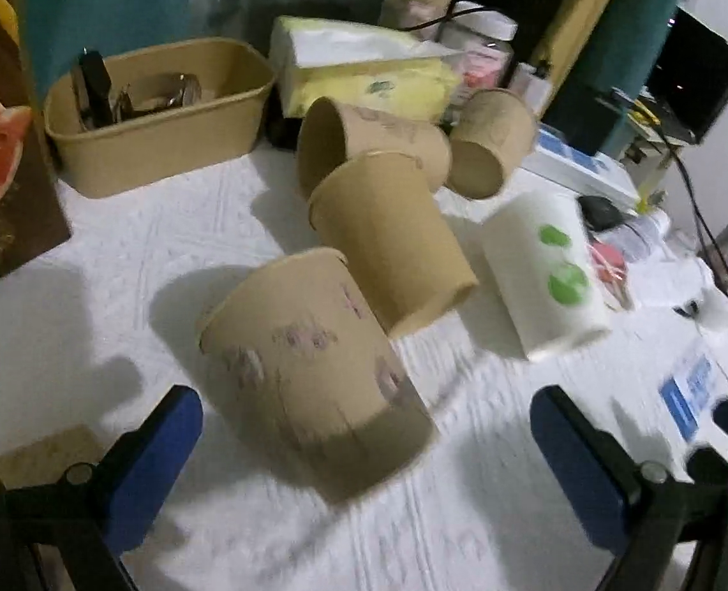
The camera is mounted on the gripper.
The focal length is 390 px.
Q1. Where in the image can you see a printed cup?
A1. (304, 370)

Q2. Is the desk at (369, 573) more than 8 cm from where the picture was taken?
A2. yep

